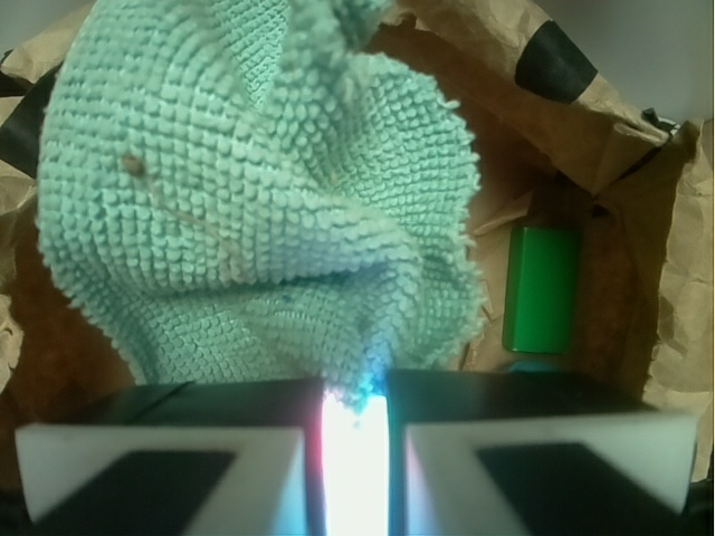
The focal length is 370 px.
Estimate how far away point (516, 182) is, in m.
0.192
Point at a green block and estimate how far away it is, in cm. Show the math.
Location: (542, 278)
Endpoints: (536, 351), (546, 229)
Apparent span = √((546 − 536)² + (351 − 229)²) = 122 px
Physical span ≈ 6.2 cm
Distance = focal length × physical span / apparent span = 370 × 6.2 / 122 = 18.8 cm
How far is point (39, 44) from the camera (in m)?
0.085
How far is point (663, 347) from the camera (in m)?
0.092
